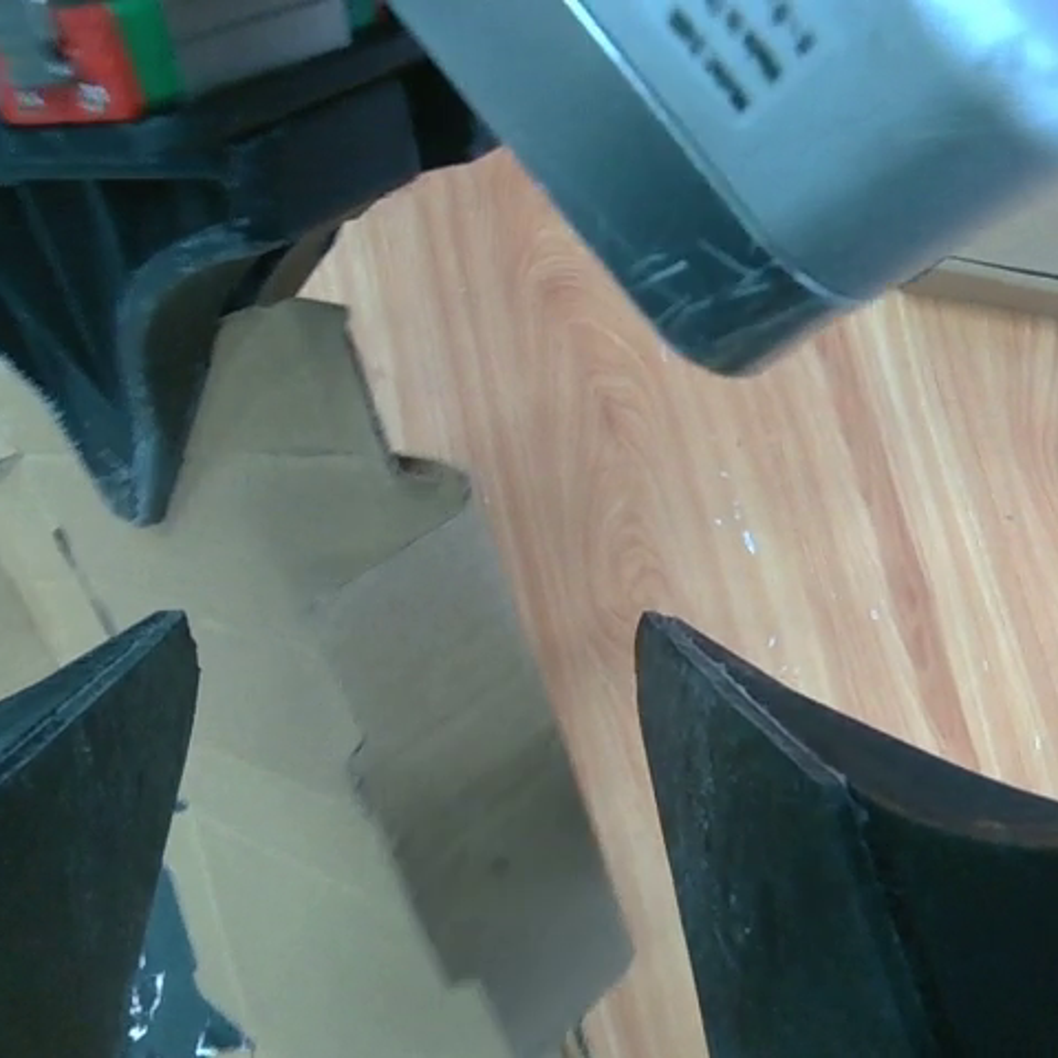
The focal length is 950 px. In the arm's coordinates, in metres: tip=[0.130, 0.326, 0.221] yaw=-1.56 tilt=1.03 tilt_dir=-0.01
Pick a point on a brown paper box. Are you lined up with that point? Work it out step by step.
Brown paper box: pixel (384, 860)
Where the gripper would land, going straight down: (380, 638)
Offset right in the picture ≈ 0.002 m
Offset up in the picture ≈ -0.027 m
Picture right, in the arm's axes = (cos(yaw), sin(yaw)) = (cos(-1.56), sin(-1.56)) = (0.011, -1.000)
Picture up, in the arm's axes = (-sin(yaw), cos(yaw)) = (1.000, 0.011)
Move = offset right × picture right + offset up × picture up = 0.002 × (0.011, -1.000) + (-0.027) × (1.000, 0.011) = (-0.027, -0.002) m
Goal = tip + move = (0.130, 0.326) + (-0.027, -0.002) = (0.103, 0.324) m
Distance to move = √((-0.027)² + (-0.002)²) = 0.027 m
Lined up (within 0.02 m)? 0.027 ≥ 0.02, so no
